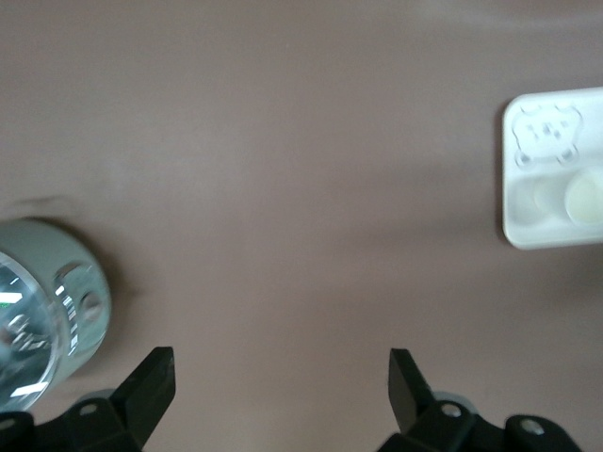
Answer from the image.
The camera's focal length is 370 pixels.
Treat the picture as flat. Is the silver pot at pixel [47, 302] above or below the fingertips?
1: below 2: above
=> 2
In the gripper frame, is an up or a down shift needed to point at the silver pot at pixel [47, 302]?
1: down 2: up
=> 1
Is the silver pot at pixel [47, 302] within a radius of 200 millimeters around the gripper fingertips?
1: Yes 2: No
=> 2
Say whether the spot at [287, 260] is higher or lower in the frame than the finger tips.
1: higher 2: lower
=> 1
